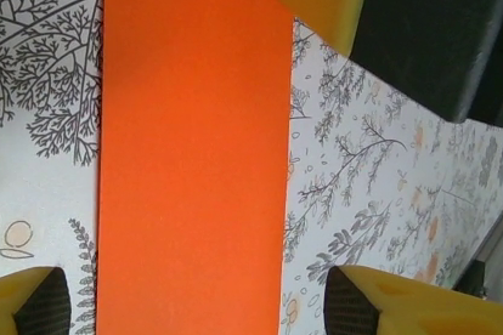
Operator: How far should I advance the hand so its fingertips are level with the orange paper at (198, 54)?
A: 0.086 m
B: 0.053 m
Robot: A
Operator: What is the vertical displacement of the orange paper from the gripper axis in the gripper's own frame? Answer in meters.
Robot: 0.020 m up
